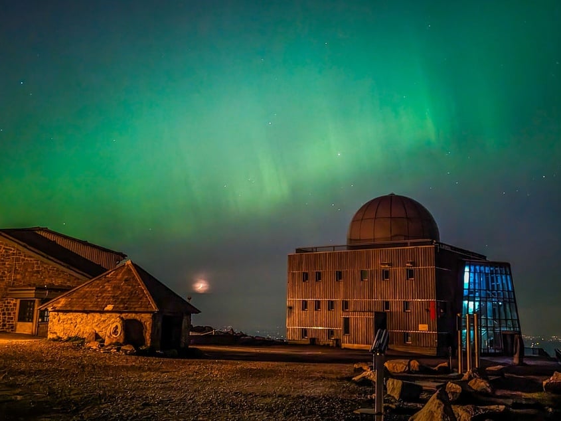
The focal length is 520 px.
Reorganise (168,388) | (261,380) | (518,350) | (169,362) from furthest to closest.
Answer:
(518,350)
(169,362)
(261,380)
(168,388)

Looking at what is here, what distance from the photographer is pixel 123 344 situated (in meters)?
25.8

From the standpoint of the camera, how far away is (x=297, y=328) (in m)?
44.6

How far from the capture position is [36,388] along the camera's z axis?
14.3m

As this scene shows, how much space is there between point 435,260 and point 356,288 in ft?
22.9

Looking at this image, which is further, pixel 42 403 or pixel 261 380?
pixel 261 380

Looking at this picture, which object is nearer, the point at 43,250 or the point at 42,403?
the point at 42,403

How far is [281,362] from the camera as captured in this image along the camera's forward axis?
2533cm

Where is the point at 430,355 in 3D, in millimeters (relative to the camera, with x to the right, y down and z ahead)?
(10195, 9856, 35270)

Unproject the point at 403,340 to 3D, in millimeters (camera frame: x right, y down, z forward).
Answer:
(9068, 9581, 38351)

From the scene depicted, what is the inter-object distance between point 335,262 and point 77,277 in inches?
787

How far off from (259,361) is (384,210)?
71.1ft

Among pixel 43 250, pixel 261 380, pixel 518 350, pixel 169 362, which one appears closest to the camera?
pixel 261 380

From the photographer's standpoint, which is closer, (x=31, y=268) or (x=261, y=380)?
(x=261, y=380)

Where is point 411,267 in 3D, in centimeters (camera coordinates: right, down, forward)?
(987, 427, 3900)

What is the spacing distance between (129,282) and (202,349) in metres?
7.07

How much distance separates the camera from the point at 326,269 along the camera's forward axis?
4388 cm

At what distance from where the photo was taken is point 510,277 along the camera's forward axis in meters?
42.0

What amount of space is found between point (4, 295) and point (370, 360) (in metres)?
23.9

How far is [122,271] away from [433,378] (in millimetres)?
18390

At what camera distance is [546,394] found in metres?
18.5

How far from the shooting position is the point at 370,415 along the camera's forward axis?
12800 millimetres

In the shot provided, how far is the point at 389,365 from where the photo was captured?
2242 cm
